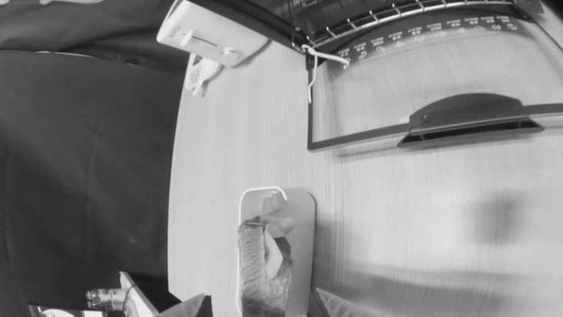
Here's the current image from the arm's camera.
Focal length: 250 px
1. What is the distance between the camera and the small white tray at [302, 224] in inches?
It's roughly 9.1 inches from the lens.
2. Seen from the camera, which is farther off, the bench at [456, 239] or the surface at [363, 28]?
The surface at [363, 28] is farther.
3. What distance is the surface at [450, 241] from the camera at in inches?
About 6.1 inches from the camera.
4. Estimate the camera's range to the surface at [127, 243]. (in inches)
Maybe 32.0 inches.
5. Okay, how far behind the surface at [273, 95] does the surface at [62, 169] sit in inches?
Depth difference is 10.8 inches.
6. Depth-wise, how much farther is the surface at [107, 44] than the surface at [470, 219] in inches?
17.1 inches.
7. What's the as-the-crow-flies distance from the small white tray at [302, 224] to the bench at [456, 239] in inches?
Approximately 5.7 inches.
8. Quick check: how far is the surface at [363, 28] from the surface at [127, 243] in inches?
41.8 inches or so.
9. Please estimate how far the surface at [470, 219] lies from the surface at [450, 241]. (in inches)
approx 1.0 inches
